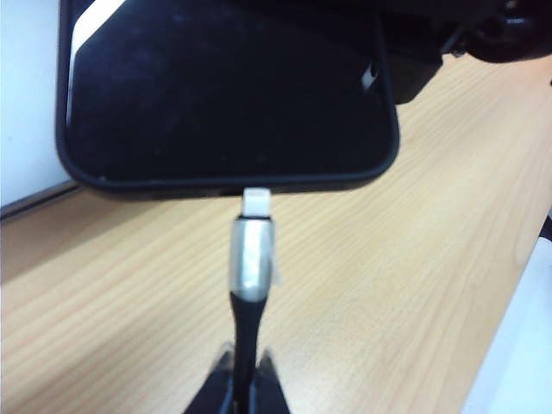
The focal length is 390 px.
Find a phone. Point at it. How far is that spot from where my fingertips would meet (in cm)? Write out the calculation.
Where the fingertips would meet: pixel (245, 365), depth ~ 9.5 cm
Phone: pixel (225, 96), depth ~ 8.9 cm
Ahead = object depth - fingertip depth = 8.9 - 9.5 = -0.6 cm
Right of the fingertips ~ -0.4 cm
Down from the fingertips ~ -6.3 cm
Distance = sqrt(ahead**2 + right**2 + down**2) = sqrt((-0.6)**2 + (-0.4)**2 + (-6.3)**2) = 6.3 cm
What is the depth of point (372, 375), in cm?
19.6
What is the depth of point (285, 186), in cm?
8.7
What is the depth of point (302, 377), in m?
0.177
